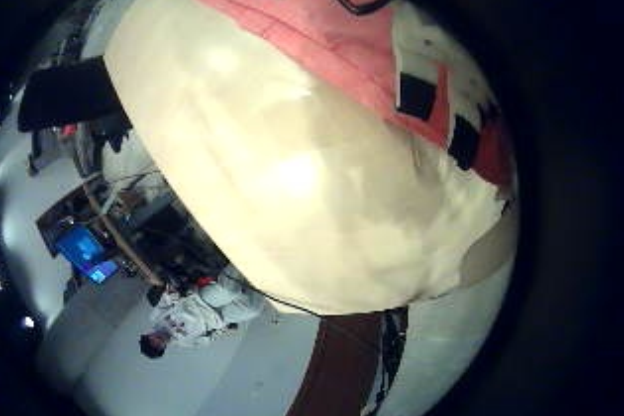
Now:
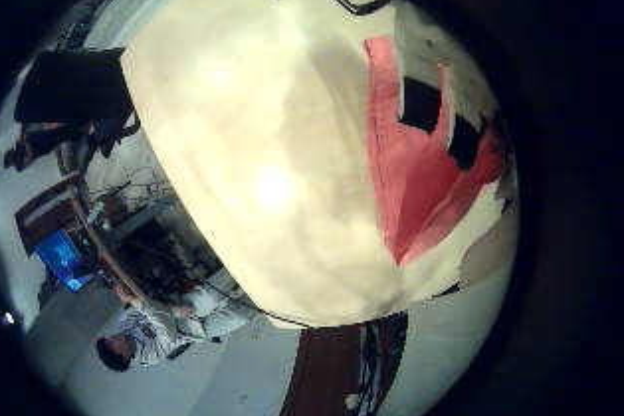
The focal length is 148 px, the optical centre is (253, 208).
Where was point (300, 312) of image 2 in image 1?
[299, 294]
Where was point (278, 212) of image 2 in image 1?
[241, 158]
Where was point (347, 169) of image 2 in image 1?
[312, 79]
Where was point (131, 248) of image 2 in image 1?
[151, 238]
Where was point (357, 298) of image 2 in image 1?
[369, 280]
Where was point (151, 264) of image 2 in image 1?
[172, 252]
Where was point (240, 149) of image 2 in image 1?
[191, 94]
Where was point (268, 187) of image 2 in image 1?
[223, 127]
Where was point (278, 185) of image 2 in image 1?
[232, 121]
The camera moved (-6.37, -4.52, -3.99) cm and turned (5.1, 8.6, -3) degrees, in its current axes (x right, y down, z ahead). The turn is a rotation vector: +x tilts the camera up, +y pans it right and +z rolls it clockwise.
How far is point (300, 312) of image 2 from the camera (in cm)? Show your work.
Match in image 1: (299, 294)
Lens distortion: too large to triangulate
Depth by eye ~ 28.2 cm
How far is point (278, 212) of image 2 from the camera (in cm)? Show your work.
Match in image 1: (241, 158)
Lens distortion: small
Without the rotation = (241, 158) rotated by (-5.1, -8.6, 3) degrees = (221, 170)
Disparity in x = 221 - 278 = -57 px
Pixels from centre = 221 - 253 = -32 px
Depth = (focal length * move right - pixels from centre * move ahead) / disparity = (148 * (-6.37) - (-32) * (-3.99)) / (-57) = (-942.76 - 127.68) / (-57) = -1070.44 / (-57) = 18.8 cm
